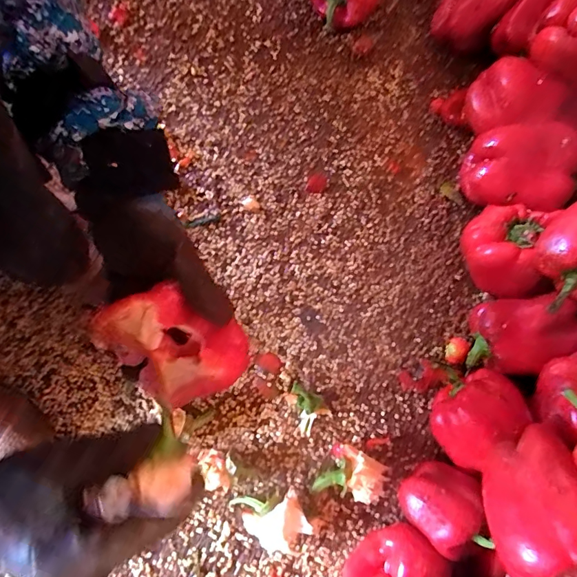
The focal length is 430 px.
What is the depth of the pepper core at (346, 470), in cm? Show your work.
Edge pixels: (316, 476), (383, 492)
Physical size ≈ 6.9 cm
Size in pixels = √((383 - 316)² + (492 - 476)²) = 69 px
Depth = focal length · physical size / size in pixels = 430 · 6.9 / 69 = 43.0 cm
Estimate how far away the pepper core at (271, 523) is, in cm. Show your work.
Edge pixels: (232, 501), (313, 532)
Physical size ≈ 8.6 cm
Size in pixels = √((313 - 232)² + (532 - 501)²) = 87 px
Depth = focal length · physical size / size in pixels = 430 · 8.6 / 87 = 42.5 cm
